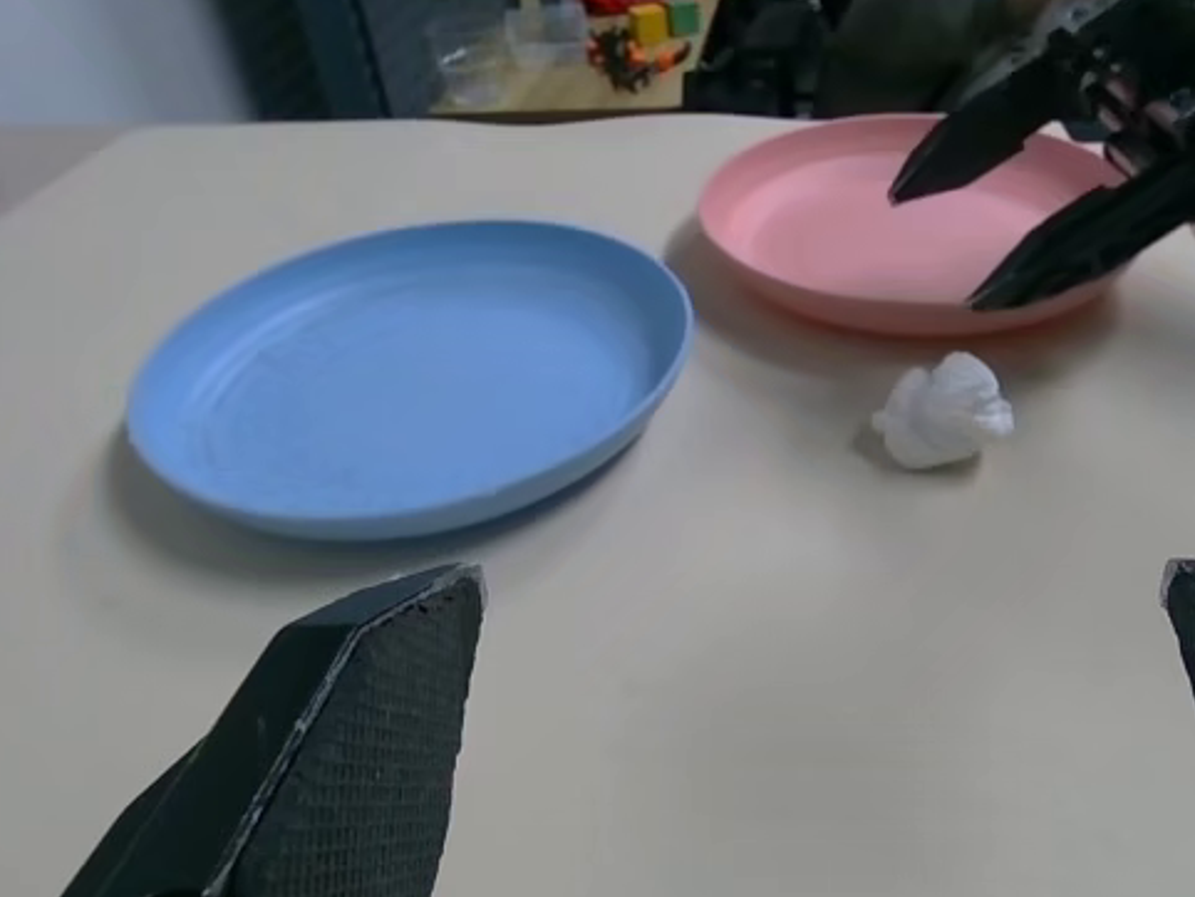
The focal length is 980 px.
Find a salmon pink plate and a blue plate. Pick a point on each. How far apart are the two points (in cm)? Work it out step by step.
Salmon pink plate: at (797, 211), depth ~ 45.3 cm
Blue plate: at (412, 382), depth ~ 35.5 cm
Gap in the image plane ~ 17.3 cm
Depth gap = 45.3 - 35.5 = 9.8 cm
Total distance = sqrt(gap in the image plane**2 + depth gap**2) = sqrt(17.3**2 + 9.8**2) = 19.9 cm
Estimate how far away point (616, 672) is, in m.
0.256
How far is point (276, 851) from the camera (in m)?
0.061
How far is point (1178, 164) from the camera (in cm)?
30.1
